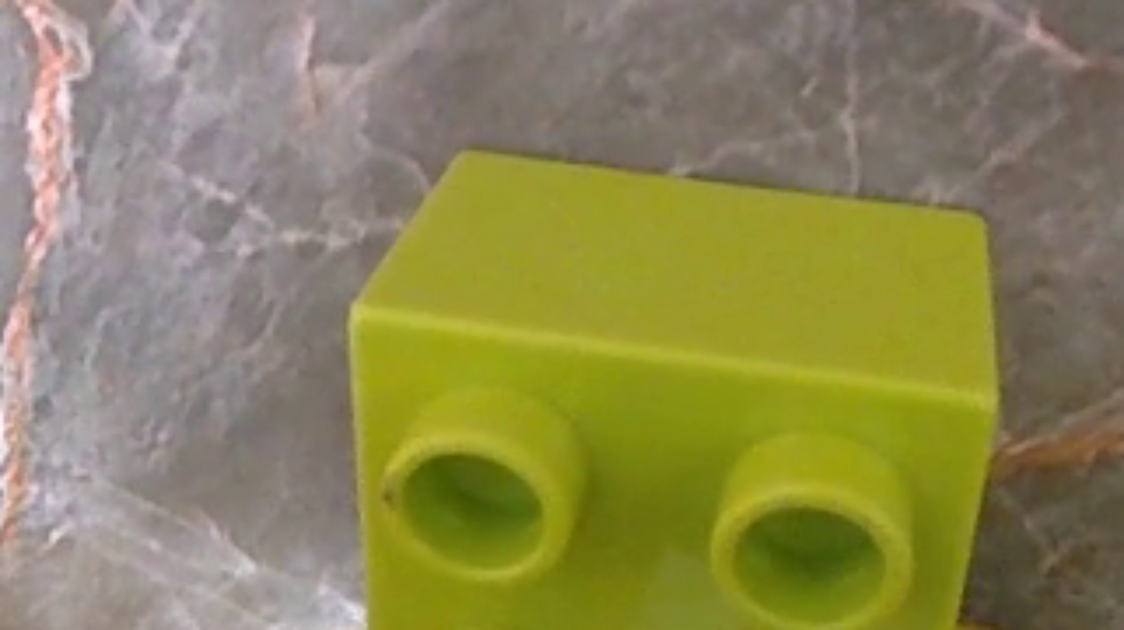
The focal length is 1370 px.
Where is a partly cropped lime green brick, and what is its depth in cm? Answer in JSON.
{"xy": [674, 418], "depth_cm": 6.8}
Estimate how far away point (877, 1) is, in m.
0.074
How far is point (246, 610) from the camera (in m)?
0.103
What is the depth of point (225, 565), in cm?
10.2
